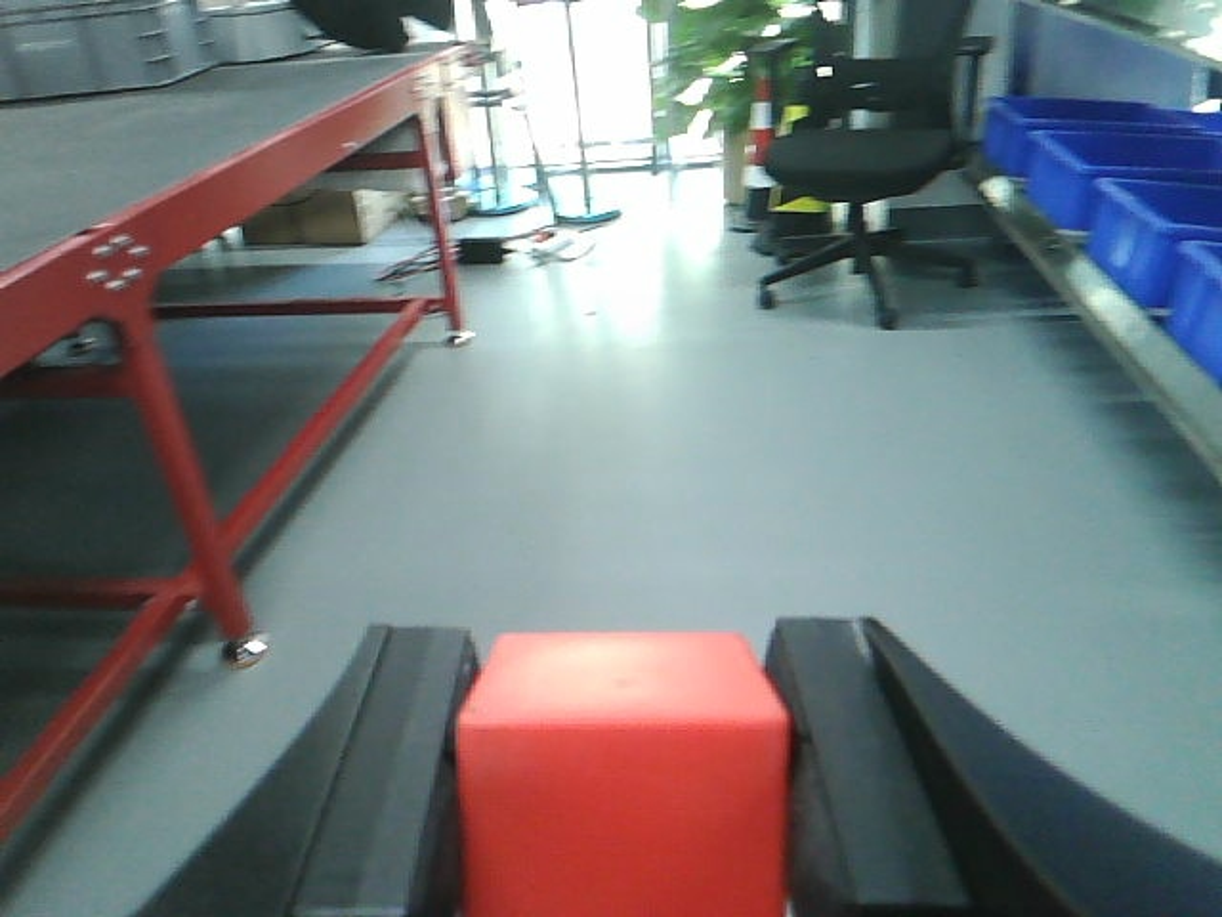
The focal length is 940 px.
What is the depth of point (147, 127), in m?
1.968
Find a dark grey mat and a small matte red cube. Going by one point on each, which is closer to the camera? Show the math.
Dark grey mat: at (182, 138), depth ≈ 182.0 cm
Small matte red cube: at (619, 784), depth ≈ 9.2 cm
Depths: 9.2 < 182.0
Closer: small matte red cube
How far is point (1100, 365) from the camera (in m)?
2.297
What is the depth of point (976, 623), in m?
1.566
